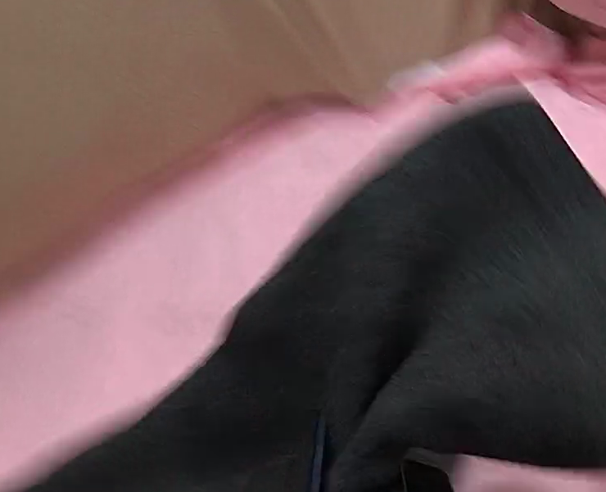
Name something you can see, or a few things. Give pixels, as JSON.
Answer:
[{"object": "pants", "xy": [515, 284]}]

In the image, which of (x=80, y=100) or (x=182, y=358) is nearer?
(x=182, y=358)

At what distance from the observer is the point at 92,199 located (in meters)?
0.540

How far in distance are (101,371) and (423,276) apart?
1.035ft

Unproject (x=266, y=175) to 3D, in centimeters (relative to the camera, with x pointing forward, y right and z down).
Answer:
(48.1, -3.5, -6.7)

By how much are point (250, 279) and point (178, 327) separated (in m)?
0.061

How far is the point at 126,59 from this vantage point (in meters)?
0.443

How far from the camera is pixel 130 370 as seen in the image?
13.14 inches

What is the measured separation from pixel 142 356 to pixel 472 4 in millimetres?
424

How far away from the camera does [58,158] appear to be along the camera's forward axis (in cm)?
48.2

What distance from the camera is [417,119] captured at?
427 millimetres

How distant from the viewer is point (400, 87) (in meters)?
0.472

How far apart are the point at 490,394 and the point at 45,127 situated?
19.46 inches

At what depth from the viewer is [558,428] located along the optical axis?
8.5 centimetres

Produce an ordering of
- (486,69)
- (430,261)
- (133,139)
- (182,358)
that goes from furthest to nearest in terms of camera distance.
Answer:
(133,139), (486,69), (182,358), (430,261)

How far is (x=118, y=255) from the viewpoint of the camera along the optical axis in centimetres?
54.2

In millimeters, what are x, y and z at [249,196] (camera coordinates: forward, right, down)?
(464, -49, -45)

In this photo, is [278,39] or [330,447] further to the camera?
[278,39]
